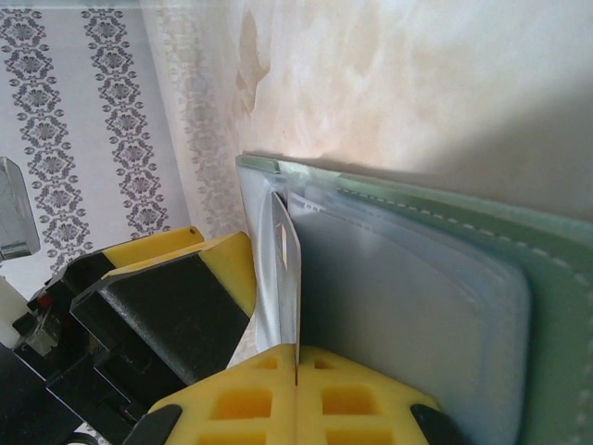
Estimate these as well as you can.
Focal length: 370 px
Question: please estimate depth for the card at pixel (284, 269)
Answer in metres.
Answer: Around 0.117m.

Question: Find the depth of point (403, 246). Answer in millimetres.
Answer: Around 68mm.

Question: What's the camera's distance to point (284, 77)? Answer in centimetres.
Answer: Around 10.6cm.

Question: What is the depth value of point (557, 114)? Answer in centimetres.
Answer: Around 3.9cm.

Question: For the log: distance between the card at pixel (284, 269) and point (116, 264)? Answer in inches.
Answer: Around 6.4in.

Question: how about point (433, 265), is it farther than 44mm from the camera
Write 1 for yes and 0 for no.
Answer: 1

